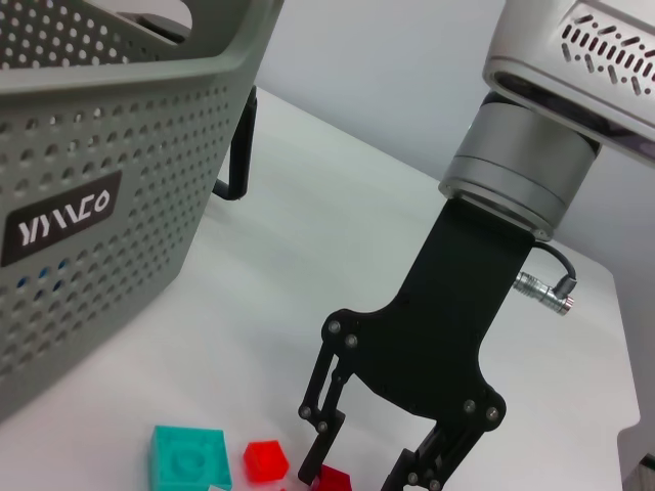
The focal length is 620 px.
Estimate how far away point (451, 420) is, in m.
0.258
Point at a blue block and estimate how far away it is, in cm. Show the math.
Pixel: (187, 455)
Edges: (150, 458), (227, 458)
Apparent size = 227 - 150 = 77 px
Physical size ≈ 3.2 cm
Distance from the camera = focal length × physical size / apparent size = 620 × 3.2 / 77 = 25.8 cm
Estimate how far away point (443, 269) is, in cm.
25.5
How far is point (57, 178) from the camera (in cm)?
20.3
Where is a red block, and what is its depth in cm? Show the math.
Pixel: (267, 464)
Edges: (245, 463), (287, 460)
Apparent size = √((287 - 245)² + (463 - 460)²) = 42 px
Physical size ≈ 1.9 cm
Distance from the camera = focal length × physical size / apparent size = 620 × 1.9 / 42 = 28.0 cm
